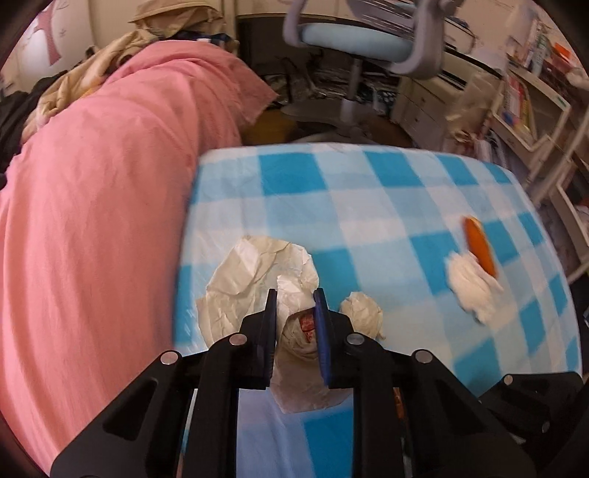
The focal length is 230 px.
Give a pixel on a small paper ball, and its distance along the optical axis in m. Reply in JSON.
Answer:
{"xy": [363, 313], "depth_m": 0.104}

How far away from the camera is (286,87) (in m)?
1.060

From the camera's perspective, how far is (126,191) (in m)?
0.136

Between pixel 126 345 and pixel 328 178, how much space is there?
0.205 meters

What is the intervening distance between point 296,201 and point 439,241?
134 mm

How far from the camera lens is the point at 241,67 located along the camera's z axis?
0.406 metres

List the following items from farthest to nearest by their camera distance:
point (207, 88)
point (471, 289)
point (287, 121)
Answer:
point (287, 121), point (207, 88), point (471, 289)

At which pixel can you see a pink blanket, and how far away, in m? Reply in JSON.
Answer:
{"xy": [103, 206], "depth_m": 0.121}

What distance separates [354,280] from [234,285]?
84 mm

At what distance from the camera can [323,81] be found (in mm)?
1097

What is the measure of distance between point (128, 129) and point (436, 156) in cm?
36.9

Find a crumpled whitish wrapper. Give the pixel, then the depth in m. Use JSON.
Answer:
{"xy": [254, 279], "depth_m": 0.112}

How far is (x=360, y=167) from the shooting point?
0.215 m

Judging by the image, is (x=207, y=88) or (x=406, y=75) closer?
(x=207, y=88)

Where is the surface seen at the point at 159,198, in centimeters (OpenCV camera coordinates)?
(-10.4, -3.2, 15.3)

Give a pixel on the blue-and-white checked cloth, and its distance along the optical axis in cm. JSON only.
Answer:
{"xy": [368, 206], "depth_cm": 18.8}

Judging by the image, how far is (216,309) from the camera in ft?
0.335

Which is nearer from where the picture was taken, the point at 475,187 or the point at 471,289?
the point at 471,289

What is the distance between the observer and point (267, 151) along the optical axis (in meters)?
0.218

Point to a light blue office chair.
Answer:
[353,40]

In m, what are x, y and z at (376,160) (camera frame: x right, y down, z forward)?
(0.090, -0.086, 0.225)

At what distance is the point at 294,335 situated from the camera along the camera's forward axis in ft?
0.329
